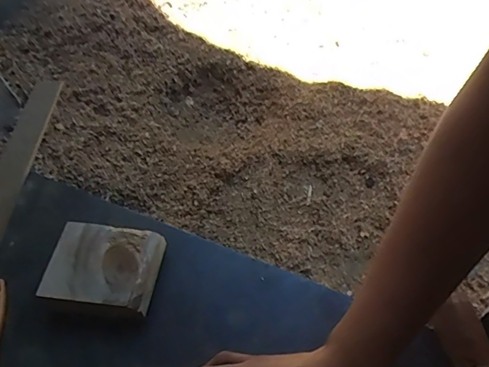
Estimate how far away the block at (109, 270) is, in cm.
47.1
